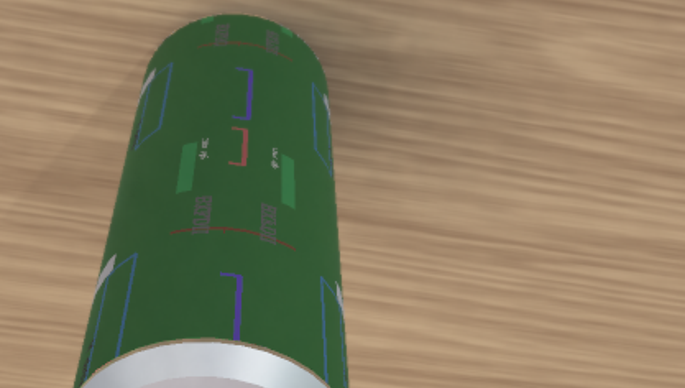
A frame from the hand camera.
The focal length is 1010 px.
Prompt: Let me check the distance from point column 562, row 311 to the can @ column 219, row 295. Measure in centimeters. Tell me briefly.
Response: Between point column 562, row 311 and the can @ column 219, row 295, the distance is 19.5 cm.

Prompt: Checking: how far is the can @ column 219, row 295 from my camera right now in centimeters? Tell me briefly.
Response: The camera sees the can @ column 219, row 295 at a depth of 18.1 cm.

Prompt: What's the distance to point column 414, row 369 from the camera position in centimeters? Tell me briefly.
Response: The z-distance from the camera to point column 414, row 369 is 36.2 cm.

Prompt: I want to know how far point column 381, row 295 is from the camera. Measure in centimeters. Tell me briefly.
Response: Seen from the camera, point column 381, row 295 lies at a depth of 34.1 cm.

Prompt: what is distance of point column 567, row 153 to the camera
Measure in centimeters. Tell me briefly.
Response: The estimated depth of point column 567, row 153 from the camera is 31.1 cm.

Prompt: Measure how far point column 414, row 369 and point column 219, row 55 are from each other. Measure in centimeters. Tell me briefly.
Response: From point column 414, row 369 to point column 219, row 55 it is 15.7 cm.

